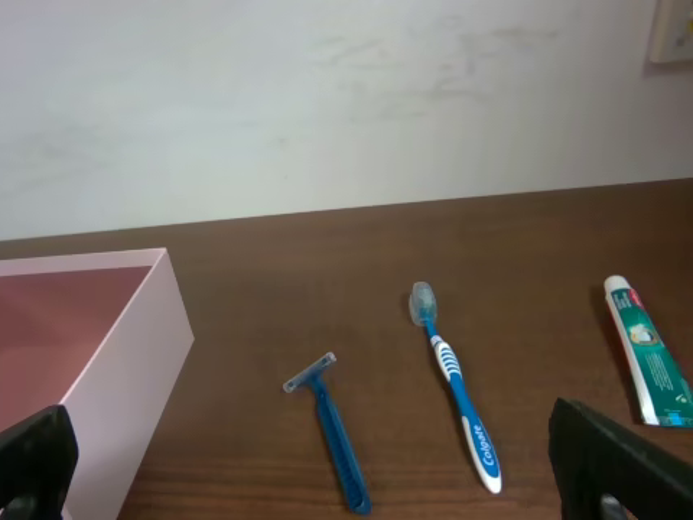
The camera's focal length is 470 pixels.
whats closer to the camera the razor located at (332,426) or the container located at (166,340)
Looks like the razor.
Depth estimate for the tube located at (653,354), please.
I'd say 12.8 inches.
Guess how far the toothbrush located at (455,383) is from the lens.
Roughly 12.7 inches.
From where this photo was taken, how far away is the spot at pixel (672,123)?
It's roughly 23.2 inches from the lens.
